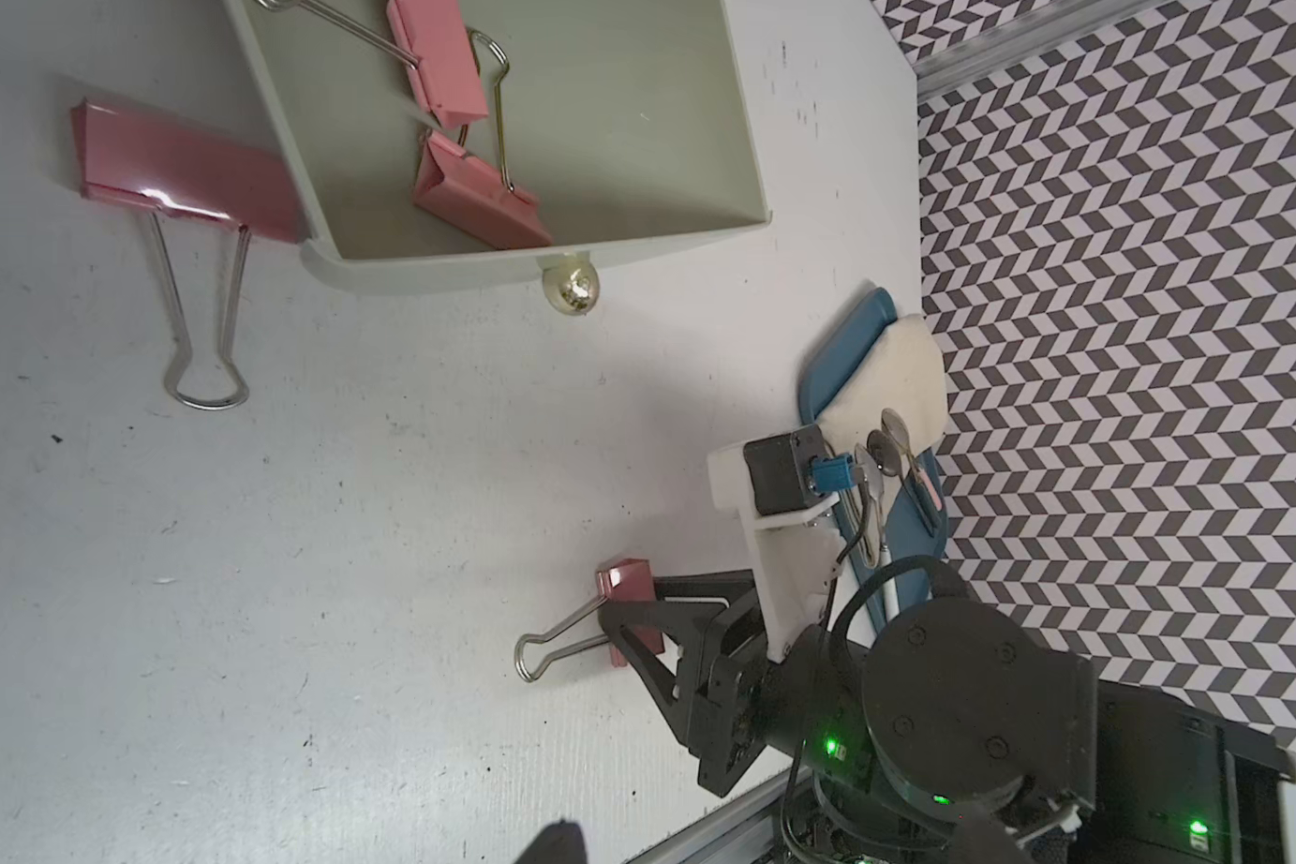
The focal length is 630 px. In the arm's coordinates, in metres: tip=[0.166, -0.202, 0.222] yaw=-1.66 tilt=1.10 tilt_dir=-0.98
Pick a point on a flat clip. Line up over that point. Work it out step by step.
Flat clip: at (425, 31)
Where the gripper would land: (738, 833)
Offset right in the image ~ 0.031 m, ignoring height (the point only appears left of the landing spot because of the viewpoint)
Offset up in the image ~ 0.226 m
Image right, in the arm's axes = (cos(yaw), sin(yaw)) = (cos(-1.66), sin(-1.66)) = (-0.089, -0.996)
Image up, in the arm's axes = (-sin(yaw), cos(yaw)) = (0.996, -0.089)
Move = offset right * image right + offset up * image up = 0.031 * (-0.089, -0.996) + 0.226 * (0.996, -0.089) = (0.222, -0.051) m
Target = tip + move = (0.166, -0.202) + (0.222, -0.051) = (0.388, -0.253) m
Distance to move = sqrt(0.222**2 + (-0.051)**2) = 0.228 m
Lined up to begin with (within 0.02 m)? 0.228 >= 0.02, so no
